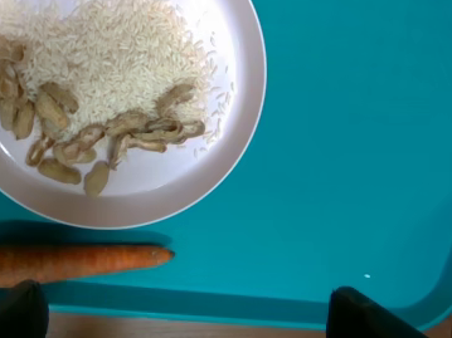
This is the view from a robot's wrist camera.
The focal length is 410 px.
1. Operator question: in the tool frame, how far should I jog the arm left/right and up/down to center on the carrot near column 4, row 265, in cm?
Shift 11 centimetres left and 10 centimetres down.
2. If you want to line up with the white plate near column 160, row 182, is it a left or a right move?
For the white plate, it's left.
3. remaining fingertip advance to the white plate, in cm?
Around 17 centimetres forward.
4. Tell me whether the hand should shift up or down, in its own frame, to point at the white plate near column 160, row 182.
Move the gripper down.
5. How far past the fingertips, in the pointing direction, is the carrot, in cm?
Roughly 13 centimetres.
